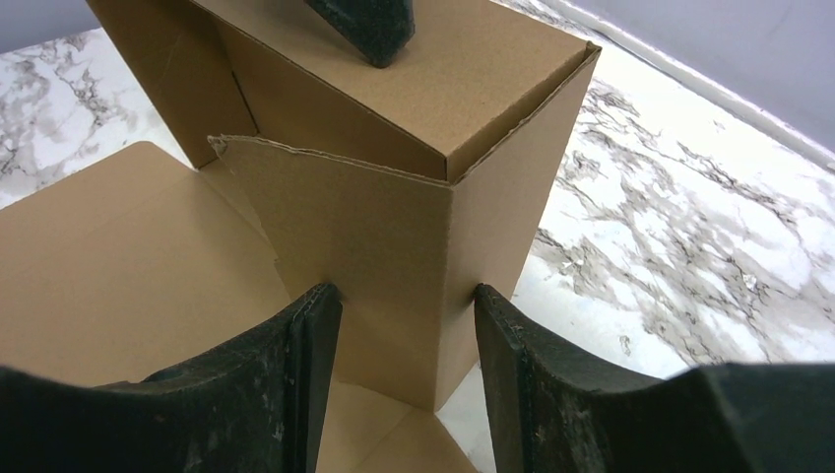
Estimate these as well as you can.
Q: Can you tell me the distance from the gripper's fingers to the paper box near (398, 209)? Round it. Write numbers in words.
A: six centimetres
